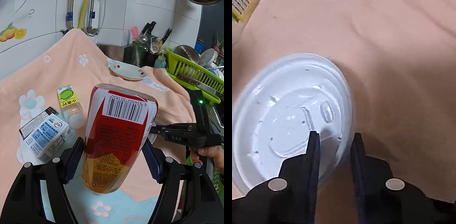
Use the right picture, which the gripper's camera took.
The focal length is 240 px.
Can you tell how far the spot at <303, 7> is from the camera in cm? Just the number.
21.4
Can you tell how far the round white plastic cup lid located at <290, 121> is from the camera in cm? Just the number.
13.8
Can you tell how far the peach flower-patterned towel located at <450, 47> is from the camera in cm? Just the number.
13.0
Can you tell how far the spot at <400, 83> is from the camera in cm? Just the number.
13.6
